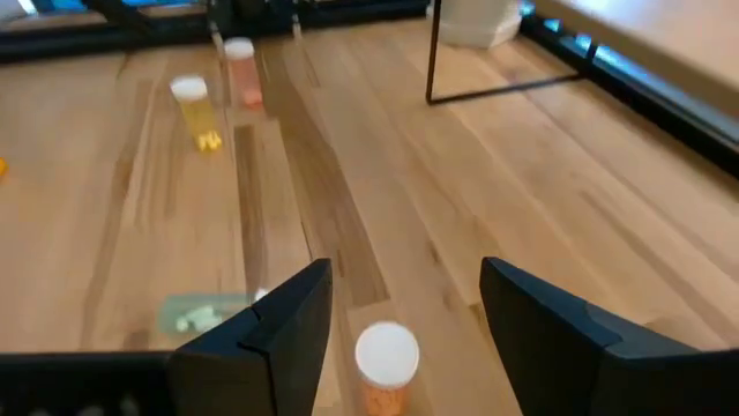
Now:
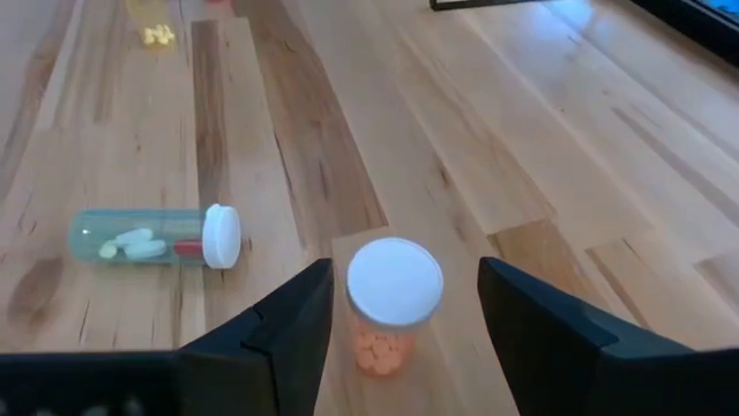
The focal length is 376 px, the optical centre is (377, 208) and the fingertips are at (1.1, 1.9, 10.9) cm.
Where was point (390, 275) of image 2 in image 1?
[385, 350]
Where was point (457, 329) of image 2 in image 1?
[445, 385]
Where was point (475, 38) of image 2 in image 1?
[464, 130]
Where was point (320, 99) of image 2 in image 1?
[336, 192]
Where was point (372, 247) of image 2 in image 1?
[373, 332]
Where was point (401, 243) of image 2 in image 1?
[394, 328]
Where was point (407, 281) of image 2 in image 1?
[396, 354]
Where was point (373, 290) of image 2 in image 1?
[375, 361]
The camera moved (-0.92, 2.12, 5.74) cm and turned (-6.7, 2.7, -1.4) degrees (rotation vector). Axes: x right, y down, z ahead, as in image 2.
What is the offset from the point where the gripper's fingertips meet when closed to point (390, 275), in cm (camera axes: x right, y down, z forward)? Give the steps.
In image 1: (385, 350)
Lens distortion: small
Without the rotation = (385, 350) rotated by (6.7, -2.7, 1.4) degrees = (364, 302)
Parallax in y = 302 - 275 = 27 px
Pixels from centre = 302 - 208 = 94 px
Depth = (focal length * move down - pixels from centre * move ahead) / parallax = (376 * 2.12 - 94 * 5.74) / 27 = (797.12 - 539.56) / 27 = 257.56 / 27 = 9.5 cm
Right of the camera = (x - centre x) * depth / focal length = (390 - 377) * 9.5 / 376 = 0.3 cm
Down from the camera = (y - centre y) * depth / focal length = (275 - 208) * 9.5 / 376 = 1.7 cm
From the fingertips = (right, down, depth) - fingertips = (0.3, 1.7, 9.5) - (1.1, 1.9, 10.9) = (-0.8, -0.2, -1.4) cm
Is that point where the fingertips would close? yes
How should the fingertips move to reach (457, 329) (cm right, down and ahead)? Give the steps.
In image 1: (445, 385)
Lens distortion: small
Without the rotation = (445, 385) rotated by (6.7, -2.7, 1.4) degrees = (421, 334)
Parallax in x = 421 - 457 = -36 px
Pixels from centre = 421 - 377 = 44 px
Depth = (focal length * move right - pixels from centre * move ahead) / parallax = (376 * (-0.92) - 44 * 5.74) / (-36) = (-345.92 - 252.56) / (-36) = -598.48 / (-36) = 16.6 cm
Right of the camera = (x - centre x) * depth / focal length = (457 - 377) * 16.6 / 376 = 3.5 cm
Down from the camera = (y - centre y) * depth / focal length = (329 - 208) * 16.6 / 376 = 5.3 cm
From the fingertips = (right, down, depth) - fingertips = (3.5, 5.3, 16.6) - (1.1, 1.9, 10.9) = (2.4, 3.4, 5.7) cm
Is that point where the fingertips would close? no
